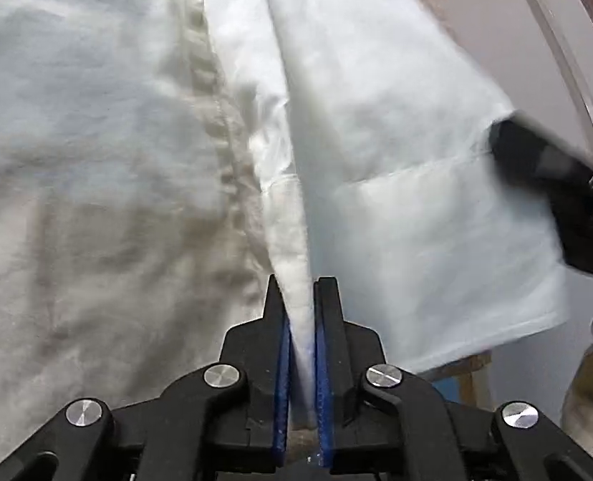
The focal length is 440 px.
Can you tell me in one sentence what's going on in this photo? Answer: A black robotic gripper with blue-lined fingers is pinching a fold of white fabric, with another dark, blurry object at the right edge.
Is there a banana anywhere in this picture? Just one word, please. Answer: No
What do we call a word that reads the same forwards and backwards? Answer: It's called a palindrome.
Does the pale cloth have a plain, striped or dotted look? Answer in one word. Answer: Plain
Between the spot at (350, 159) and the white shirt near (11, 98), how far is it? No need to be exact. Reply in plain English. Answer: Straight-line distance, the white shirt near (11, 98) to the spot at (350, 159): 11cm.
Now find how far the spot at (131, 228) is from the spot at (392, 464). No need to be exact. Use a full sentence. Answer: Measured in 3D, the distance from the spot at (392, 464) to the spot at (131, 228) is 10cm.
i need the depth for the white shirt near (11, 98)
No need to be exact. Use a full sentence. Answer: The picture puts the white shirt near (11, 98) at a depth of 10cm.
